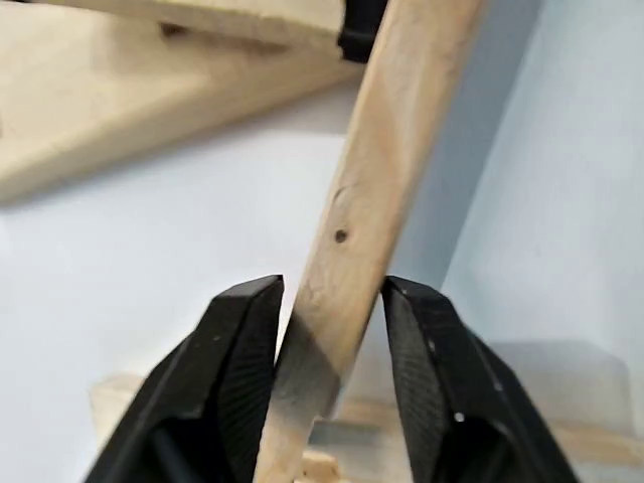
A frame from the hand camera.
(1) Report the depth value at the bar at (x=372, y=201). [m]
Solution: 0.079 meters
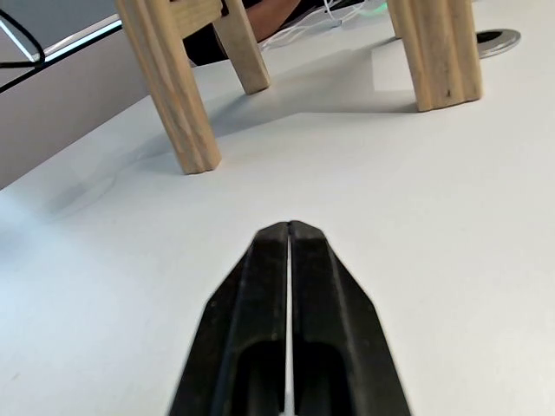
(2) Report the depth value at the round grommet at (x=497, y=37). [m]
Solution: 0.218 meters
